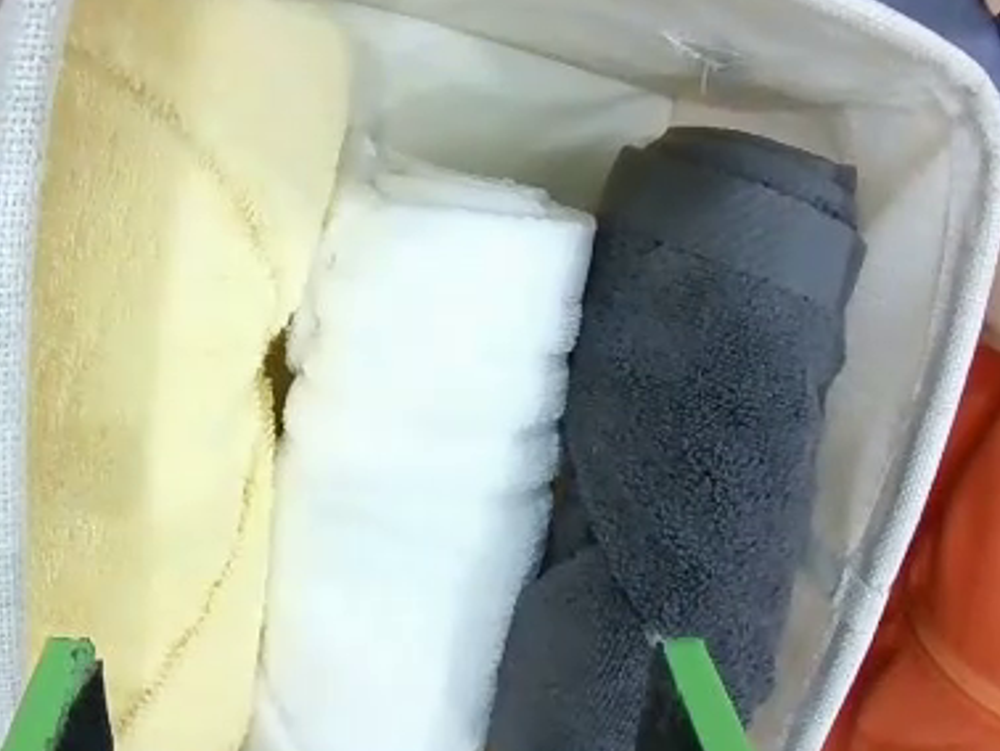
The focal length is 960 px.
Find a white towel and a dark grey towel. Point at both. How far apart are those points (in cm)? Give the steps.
White towel: pixel (435, 323), depth ~ 23.1 cm
Dark grey towel: pixel (705, 358), depth ~ 22.8 cm
Gap in the image plane ~ 6.7 cm
Depth gap = 23.1 - 22.8 = 0.3 cm
Total distance = sqrt(gap in the image plane**2 + depth gap**2) = sqrt(6.7**2 + 0.3**2) = 6.7 cm
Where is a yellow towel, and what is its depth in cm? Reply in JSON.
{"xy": [199, 112], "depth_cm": 19.2}
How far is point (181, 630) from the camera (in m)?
0.24
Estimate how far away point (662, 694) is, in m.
0.13
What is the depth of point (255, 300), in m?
0.22
